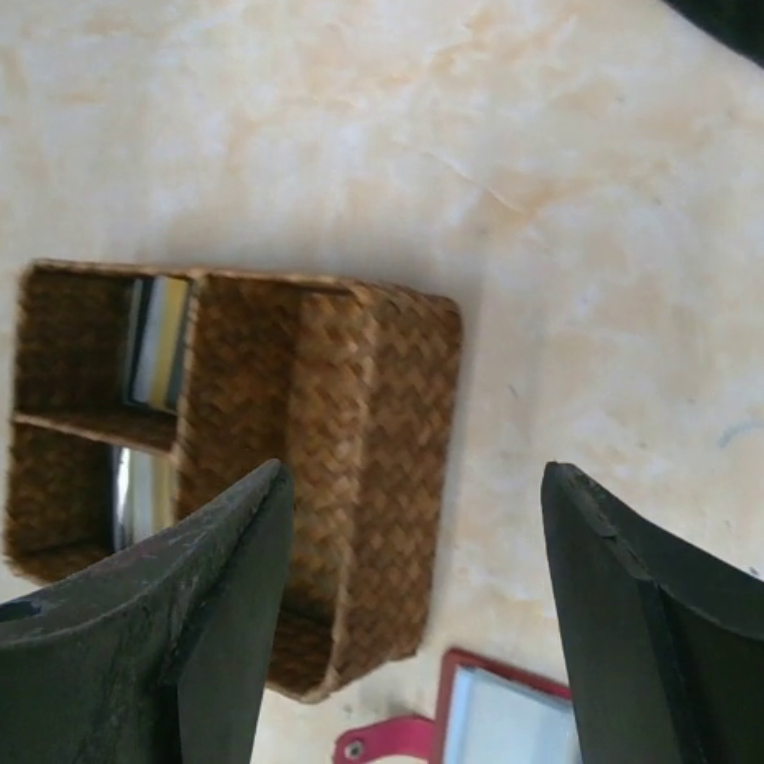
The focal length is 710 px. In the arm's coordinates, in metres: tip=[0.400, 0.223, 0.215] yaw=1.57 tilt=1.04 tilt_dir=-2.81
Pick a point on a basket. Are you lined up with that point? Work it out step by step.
Basket: at (319, 365)
Where the gripper would land if lowered vertically: (641, 453)
Error right in the image: about -0.182 m
Error up in the image: about 0.048 m
Image right, in the arm's axes = (cos(yaw), sin(yaw)) = (cos(1.57), sin(1.57)) = (0.001, 1.000)
Image up, in the arm's axes = (-sin(yaw), cos(yaw)) = (-1.000, 0.001)
Move = error right * image right + error up * image up = -0.182 * (0.001, 1.000) + 0.048 * (-1.000, 0.001) = (-0.048, -0.182) m
Target = tip + move = (0.400, 0.223) + (-0.048, -0.182) = (0.352, 0.041) m
Length of the move = sqrt((-0.048)^2 + (-0.182)^2) = 0.188 m
Lined up (within 0.02 m)? 0.188 >= 0.02, so no
